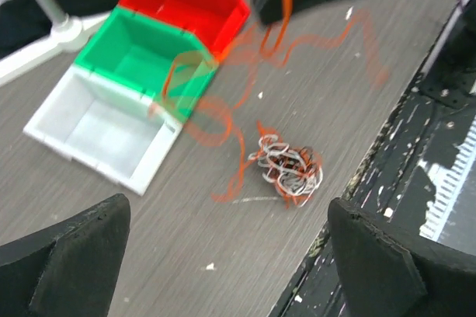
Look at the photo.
<question>What depth does the camera see the white bin at pixel (89, 123) at (inches)? Just the number.</question>
<answer>21.4</answer>
<question>What distance separates the red bin at pixel (192, 1) from the camera (inches)? Just the number.</question>
<answer>23.8</answer>
<question>With the gripper opened to 3 inches, will the white bin at pixel (89, 123) fit between the fingers?</question>
<answer>no</answer>
<question>So how long's the white bin at pixel (89, 123) (inches)? Just the number.</question>
<answer>7.4</answer>
